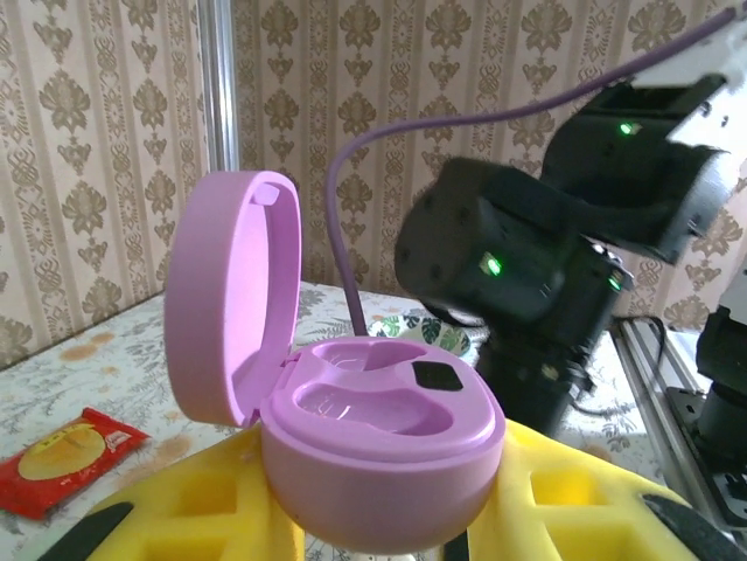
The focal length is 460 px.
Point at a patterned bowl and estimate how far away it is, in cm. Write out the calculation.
Position in the image: (426, 330)
Endpoints: (375, 320), (471, 343)
Size in the image = sqrt((471 - 375)^2 + (343 - 320)^2) = 99 px
Physical size ≈ 12.0 cm
Distance = focal length * physical size / size in the image = 460 * 12.0 / 99 = 55.8 cm
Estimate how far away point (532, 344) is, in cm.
23.7
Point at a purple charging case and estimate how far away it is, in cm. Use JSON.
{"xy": [343, 476], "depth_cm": 5.9}
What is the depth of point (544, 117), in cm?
68.0
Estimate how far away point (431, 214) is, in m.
0.213
